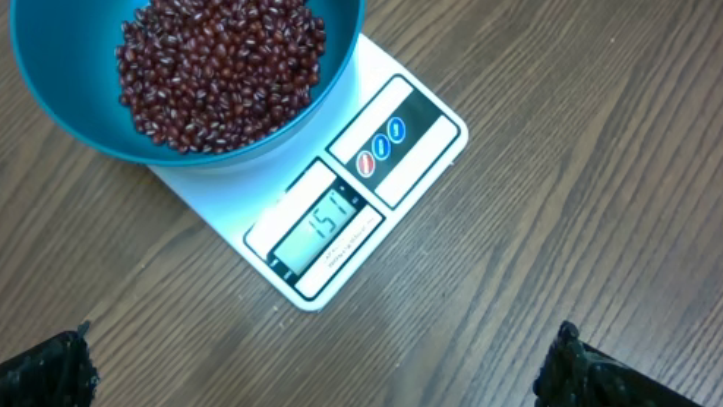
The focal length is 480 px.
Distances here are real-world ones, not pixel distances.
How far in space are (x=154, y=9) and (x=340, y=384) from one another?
0.246 metres

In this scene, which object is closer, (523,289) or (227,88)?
(227,88)

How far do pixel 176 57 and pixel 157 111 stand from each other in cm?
3.2

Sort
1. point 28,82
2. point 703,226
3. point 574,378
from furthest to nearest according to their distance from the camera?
point 703,226 → point 28,82 → point 574,378

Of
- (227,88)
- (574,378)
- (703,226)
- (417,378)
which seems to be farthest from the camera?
(703,226)

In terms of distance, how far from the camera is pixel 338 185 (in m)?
0.285

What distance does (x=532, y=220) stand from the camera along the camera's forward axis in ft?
1.005

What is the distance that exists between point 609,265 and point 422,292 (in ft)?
0.383

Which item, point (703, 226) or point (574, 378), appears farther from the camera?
point (703, 226)

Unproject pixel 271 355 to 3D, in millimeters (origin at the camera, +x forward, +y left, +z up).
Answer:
(282, 54, -90)

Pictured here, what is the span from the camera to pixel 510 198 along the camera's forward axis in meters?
0.308

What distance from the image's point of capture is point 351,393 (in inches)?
11.08

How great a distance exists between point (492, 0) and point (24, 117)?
331 millimetres

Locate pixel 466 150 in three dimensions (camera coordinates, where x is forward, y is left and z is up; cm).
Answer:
(31.3, -6.7, 3.5)

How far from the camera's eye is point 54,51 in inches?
8.96

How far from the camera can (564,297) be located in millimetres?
299

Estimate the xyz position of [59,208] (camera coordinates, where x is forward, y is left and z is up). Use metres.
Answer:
(0.292, 0.196, -0.003)

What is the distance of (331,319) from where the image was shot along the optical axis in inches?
11.35

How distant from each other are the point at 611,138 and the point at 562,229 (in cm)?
7.0

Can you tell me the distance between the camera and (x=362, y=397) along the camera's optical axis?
0.281 meters

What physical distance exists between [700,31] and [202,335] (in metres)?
0.385

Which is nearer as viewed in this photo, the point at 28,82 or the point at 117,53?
the point at 28,82

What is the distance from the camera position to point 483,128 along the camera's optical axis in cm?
31.6
